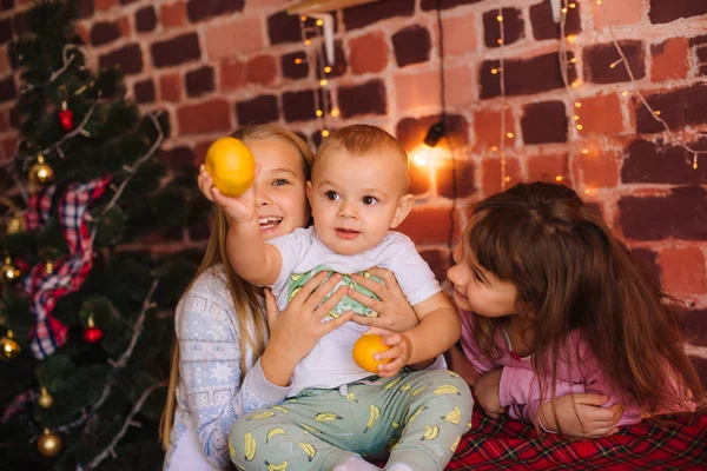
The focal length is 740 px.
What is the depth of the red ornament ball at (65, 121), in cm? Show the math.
Edge pixels: (64, 109), (68, 131)
Actual span ≈ 6.6 cm
Span in the image = √((68 − 64)² + (131 − 109)²) = 22 px
Depth = focal length × actual span ÷ span in the image = 740 × 6.6 ÷ 22 = 222.0 cm
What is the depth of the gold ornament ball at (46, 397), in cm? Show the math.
Edge pixels: (45, 387), (45, 408)
Actual span ≈ 6.4 cm
Span in the image = 408 − 387 = 21 px
Depth = focal length × actual span ÷ span in the image = 740 × 6.4 ÷ 21 = 225.5 cm
